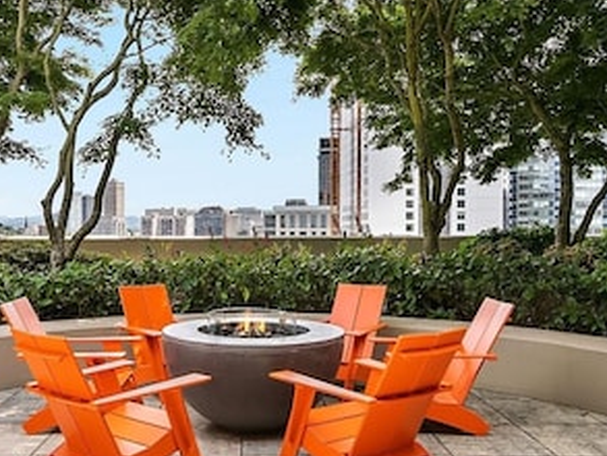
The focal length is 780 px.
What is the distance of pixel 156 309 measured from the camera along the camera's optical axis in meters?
6.22

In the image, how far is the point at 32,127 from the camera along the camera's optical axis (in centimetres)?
1344

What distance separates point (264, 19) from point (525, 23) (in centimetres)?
369

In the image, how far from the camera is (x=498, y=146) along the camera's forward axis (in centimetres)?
1513

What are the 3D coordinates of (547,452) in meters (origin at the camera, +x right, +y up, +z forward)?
(1.47, -1.35, 5.11)

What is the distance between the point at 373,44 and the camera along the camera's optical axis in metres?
11.5

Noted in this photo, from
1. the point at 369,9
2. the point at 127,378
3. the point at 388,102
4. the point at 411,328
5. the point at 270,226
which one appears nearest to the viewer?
the point at 127,378

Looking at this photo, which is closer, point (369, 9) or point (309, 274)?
point (309, 274)

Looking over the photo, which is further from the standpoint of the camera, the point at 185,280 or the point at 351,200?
the point at 351,200

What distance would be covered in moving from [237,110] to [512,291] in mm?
6639

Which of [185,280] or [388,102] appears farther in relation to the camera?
[388,102]

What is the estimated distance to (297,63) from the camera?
42.0ft

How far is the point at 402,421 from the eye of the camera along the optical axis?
4326 millimetres

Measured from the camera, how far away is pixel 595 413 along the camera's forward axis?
19.9 feet

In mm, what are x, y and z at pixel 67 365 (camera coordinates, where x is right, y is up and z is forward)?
(-1175, -678, 3869)

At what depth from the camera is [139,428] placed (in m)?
4.51

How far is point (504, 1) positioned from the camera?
34.7 ft

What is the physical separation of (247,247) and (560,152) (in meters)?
5.38

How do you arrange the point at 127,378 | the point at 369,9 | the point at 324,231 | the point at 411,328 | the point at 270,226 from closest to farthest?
the point at 127,378
the point at 411,328
the point at 369,9
the point at 270,226
the point at 324,231

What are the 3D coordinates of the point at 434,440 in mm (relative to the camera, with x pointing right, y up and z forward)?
(821, -1349, 5326)

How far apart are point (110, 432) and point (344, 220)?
16924 millimetres

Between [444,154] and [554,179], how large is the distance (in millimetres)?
3547

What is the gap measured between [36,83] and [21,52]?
184 centimetres
